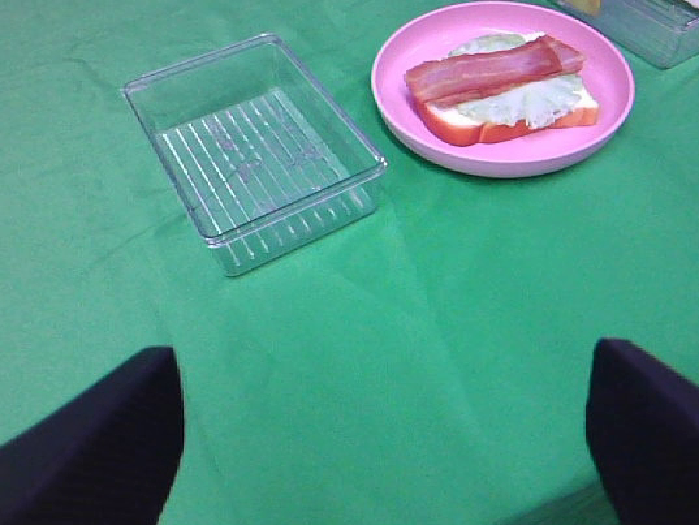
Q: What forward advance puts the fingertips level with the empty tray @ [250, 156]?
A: 16 inches
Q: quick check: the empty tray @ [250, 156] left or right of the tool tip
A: left
